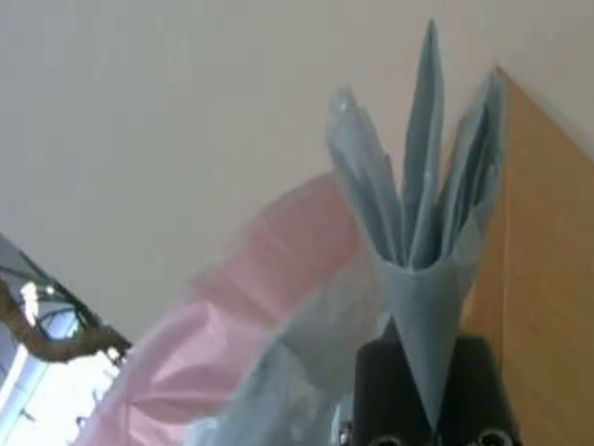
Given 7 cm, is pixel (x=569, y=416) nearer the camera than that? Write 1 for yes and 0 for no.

0

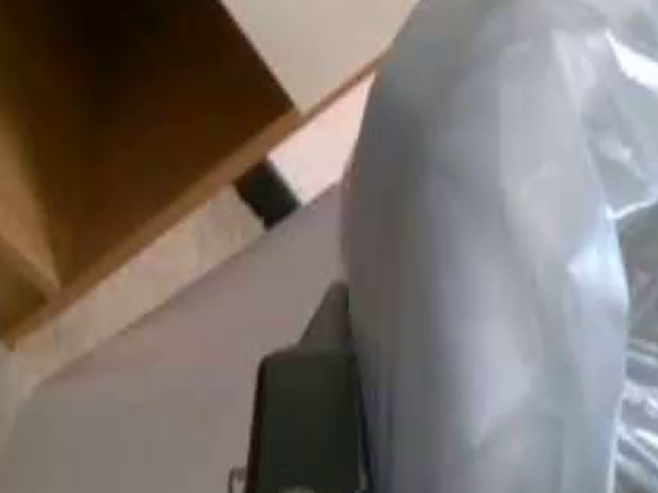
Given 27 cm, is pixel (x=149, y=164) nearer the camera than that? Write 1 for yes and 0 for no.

0

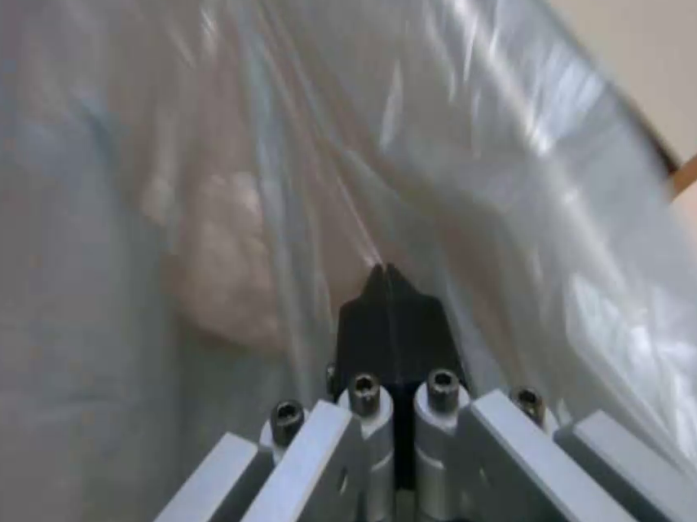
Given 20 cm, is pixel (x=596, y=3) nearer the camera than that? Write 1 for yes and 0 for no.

0

